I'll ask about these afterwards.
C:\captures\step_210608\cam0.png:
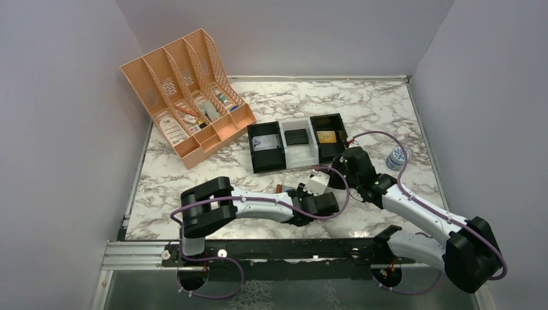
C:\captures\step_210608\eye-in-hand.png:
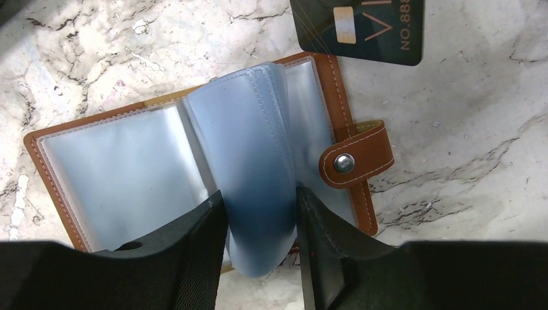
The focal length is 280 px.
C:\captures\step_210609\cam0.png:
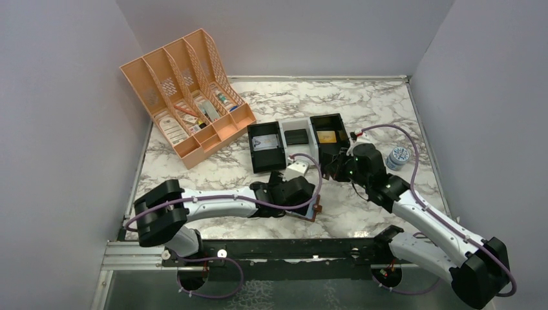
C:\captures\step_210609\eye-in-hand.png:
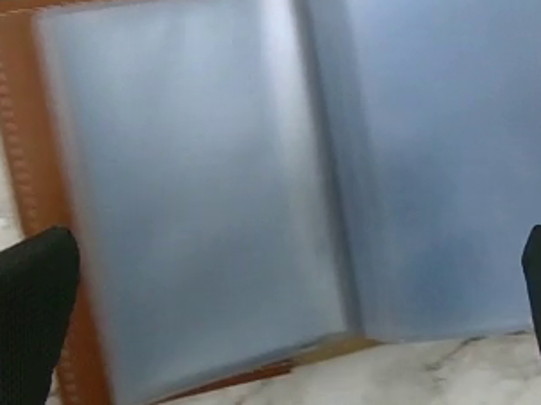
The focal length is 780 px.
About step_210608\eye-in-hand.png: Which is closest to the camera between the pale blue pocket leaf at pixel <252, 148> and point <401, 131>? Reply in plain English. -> Looking at the pale blue pocket leaf at pixel <252, 148> and point <401, 131>, the camera sits closer to the pale blue pocket leaf at pixel <252, 148>.
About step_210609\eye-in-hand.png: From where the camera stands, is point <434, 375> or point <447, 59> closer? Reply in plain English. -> In the depth comparison of point <434, 375> and point <447, 59>, the closer one is point <447, 59>.
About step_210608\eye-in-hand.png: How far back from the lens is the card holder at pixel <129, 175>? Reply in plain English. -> The card holder at pixel <129, 175> sits 14.3 centimetres from the camera.
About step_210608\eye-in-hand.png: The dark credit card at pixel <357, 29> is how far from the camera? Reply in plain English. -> The dark credit card at pixel <357, 29> is at a depth of 8.3 centimetres.
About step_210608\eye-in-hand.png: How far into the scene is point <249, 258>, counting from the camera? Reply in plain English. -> The estimated depth of point <249, 258> from the camera is 13.5 centimetres.
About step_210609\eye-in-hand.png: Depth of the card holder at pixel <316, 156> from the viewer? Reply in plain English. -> From where the picture was taken, the card holder at pixel <316, 156> is about 19.3 centimetres away.
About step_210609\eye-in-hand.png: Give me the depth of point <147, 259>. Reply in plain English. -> Point <147, 259> is at a depth of 18.2 centimetres.
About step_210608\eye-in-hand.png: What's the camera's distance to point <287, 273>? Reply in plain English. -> Point <287, 273> lies at roughly 16.7 centimetres from the camera.
